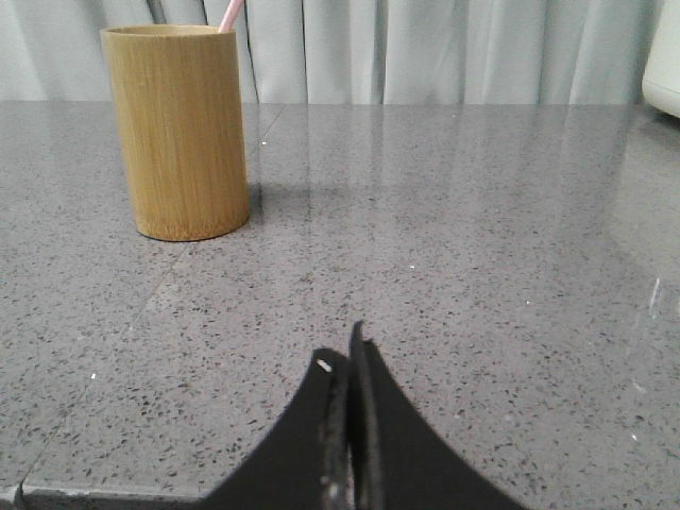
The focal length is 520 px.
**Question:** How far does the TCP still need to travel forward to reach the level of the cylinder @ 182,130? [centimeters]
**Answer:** Estimated 22.6 cm.

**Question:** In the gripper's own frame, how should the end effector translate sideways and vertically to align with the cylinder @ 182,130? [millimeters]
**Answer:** The alignment correction needed for the cylinder @ 182,130 in the end effector's frame is 99 mm to the left and 23 mm up.

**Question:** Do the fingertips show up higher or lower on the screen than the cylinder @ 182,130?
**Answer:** The fingertips are lower in the shot.

